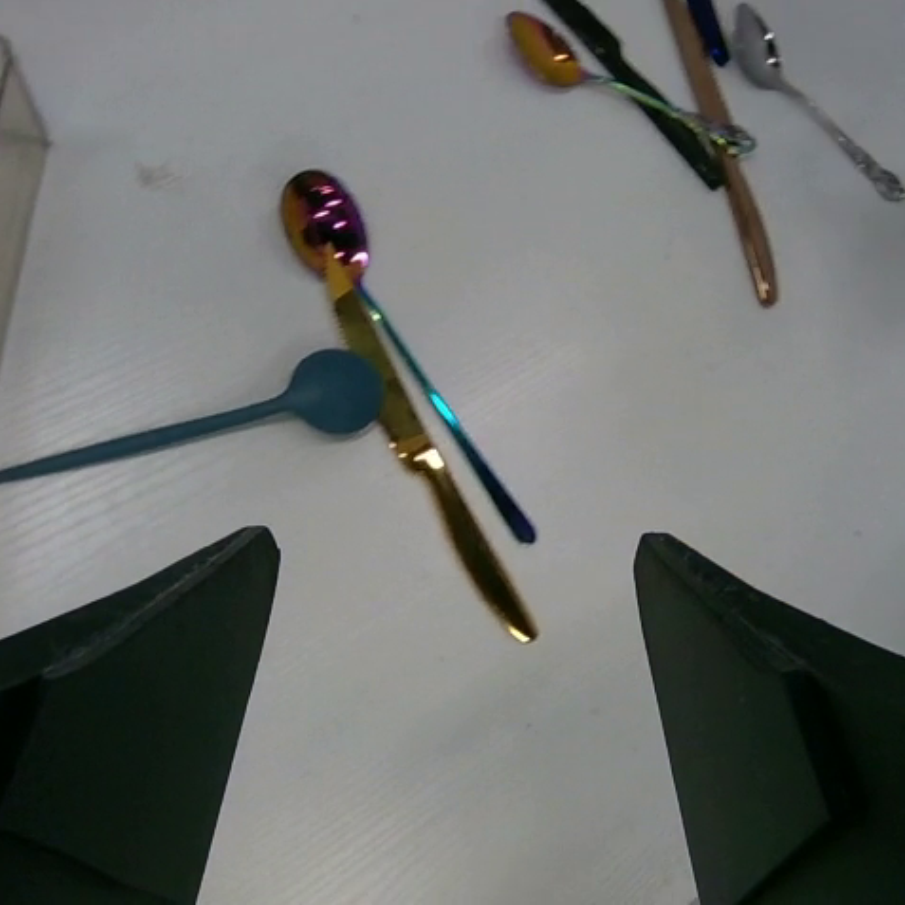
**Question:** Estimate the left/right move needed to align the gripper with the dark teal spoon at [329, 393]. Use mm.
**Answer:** left by 65mm

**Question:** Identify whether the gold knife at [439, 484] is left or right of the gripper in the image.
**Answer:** left

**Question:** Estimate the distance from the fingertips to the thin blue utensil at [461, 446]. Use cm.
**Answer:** 21.8cm

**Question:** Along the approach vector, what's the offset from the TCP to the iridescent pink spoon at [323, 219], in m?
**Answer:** 0.221m

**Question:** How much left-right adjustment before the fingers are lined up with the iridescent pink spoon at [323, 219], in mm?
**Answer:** left by 69mm

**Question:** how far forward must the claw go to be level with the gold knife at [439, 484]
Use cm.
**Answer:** 13.7cm

